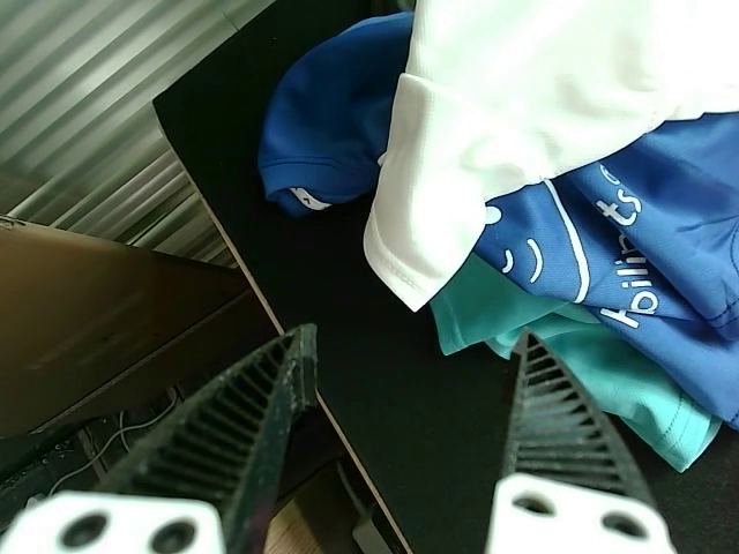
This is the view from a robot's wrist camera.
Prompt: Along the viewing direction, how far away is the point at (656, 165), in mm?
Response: approximately 251 mm

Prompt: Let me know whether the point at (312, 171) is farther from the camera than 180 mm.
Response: yes

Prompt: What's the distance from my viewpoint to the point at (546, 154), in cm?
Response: approximately 24 cm

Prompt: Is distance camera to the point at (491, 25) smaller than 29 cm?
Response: yes

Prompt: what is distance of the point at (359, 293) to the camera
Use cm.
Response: approximately 35 cm

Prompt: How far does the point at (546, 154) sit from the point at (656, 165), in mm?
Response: approximately 55 mm

